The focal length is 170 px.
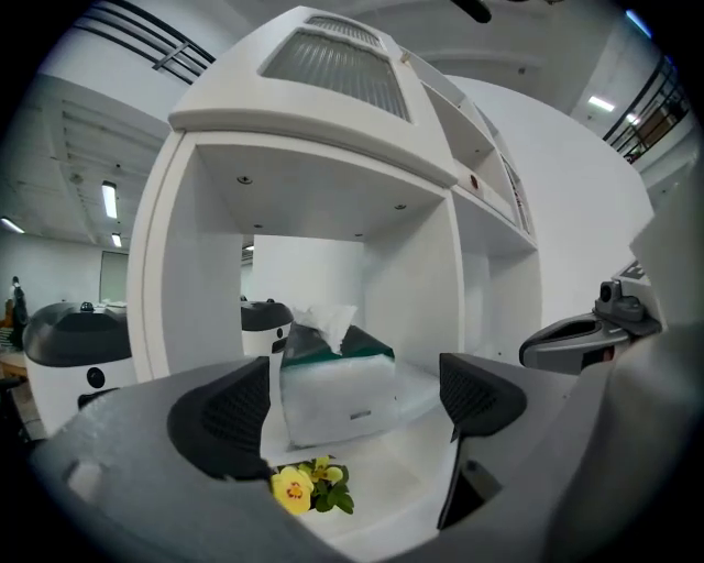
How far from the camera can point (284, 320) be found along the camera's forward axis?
868mm

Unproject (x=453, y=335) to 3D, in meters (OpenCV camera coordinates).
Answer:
(0.117, 0.068, 0.172)

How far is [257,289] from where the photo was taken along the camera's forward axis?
1336 millimetres

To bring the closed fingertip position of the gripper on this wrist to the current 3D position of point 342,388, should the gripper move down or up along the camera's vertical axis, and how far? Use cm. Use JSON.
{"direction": "down", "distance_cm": 2.1}

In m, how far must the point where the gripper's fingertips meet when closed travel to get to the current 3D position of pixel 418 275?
0.15

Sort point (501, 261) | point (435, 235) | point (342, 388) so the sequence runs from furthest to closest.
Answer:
1. point (501, 261)
2. point (435, 235)
3. point (342, 388)

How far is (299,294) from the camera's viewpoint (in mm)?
1140

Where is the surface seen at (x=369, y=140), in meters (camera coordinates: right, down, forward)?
(0.013, -0.121, 0.120)

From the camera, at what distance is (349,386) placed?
0.10 metres

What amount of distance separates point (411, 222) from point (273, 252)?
4.192ft

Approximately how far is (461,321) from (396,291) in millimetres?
115

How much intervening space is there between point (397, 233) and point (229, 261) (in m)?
0.26

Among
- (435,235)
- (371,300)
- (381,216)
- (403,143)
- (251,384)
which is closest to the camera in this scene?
(251,384)

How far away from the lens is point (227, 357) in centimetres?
17.2

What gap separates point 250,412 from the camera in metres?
0.07

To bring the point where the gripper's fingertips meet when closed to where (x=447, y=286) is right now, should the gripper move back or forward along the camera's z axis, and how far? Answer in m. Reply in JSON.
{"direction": "forward", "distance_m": 0.073}

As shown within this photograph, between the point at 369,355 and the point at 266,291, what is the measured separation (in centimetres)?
137.9

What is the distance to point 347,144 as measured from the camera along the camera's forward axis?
0.12 m

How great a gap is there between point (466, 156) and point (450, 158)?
18.59 inches

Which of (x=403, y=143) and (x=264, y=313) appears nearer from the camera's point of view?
(x=403, y=143)

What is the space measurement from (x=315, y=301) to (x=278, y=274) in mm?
401

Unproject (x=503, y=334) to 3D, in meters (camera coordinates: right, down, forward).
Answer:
(0.702, 0.265, 0.600)

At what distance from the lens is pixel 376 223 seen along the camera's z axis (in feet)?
0.87

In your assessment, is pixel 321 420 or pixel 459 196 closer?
pixel 321 420

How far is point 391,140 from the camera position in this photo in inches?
4.96

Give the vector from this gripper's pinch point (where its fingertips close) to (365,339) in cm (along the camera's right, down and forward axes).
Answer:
(0.3, 0.2, 3.5)

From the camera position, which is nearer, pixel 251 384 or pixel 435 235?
pixel 251 384
